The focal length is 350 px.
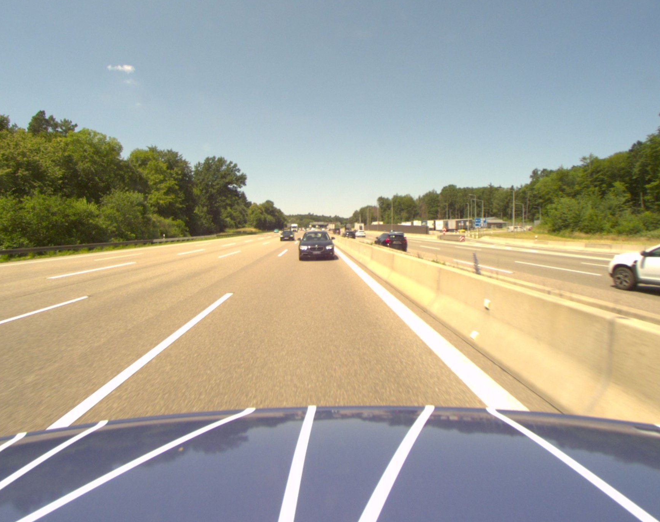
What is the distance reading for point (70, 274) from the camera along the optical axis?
1436cm

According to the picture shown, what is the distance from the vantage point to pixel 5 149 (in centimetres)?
3756

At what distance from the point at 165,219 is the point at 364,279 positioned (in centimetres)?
5711

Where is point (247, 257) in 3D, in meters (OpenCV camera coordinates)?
(-5.08, -0.27, 20.81)

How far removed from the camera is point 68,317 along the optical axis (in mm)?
6921

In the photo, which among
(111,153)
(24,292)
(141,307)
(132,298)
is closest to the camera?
(141,307)

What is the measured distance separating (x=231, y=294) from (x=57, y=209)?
32639 mm

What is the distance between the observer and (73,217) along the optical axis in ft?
110

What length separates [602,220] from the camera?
191ft

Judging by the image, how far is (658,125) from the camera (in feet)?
251

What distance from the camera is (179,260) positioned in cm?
1988

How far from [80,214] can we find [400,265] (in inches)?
1568

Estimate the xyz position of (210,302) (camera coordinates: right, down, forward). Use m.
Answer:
(-2.86, 0.96, 8.12)

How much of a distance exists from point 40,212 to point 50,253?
856cm

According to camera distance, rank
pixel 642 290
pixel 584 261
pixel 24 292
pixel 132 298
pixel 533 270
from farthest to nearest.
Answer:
pixel 584 261, pixel 533 270, pixel 642 290, pixel 24 292, pixel 132 298

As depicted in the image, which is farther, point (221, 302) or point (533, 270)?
point (533, 270)

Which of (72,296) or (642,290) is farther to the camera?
(642,290)

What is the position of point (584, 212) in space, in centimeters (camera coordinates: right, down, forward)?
(4582, -896, 6522)

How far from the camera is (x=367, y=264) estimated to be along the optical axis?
13491 millimetres

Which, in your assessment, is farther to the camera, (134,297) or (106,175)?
(106,175)

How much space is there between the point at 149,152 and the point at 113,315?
76866 millimetres

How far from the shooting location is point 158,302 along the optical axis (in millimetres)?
8258

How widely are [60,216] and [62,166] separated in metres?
21.3
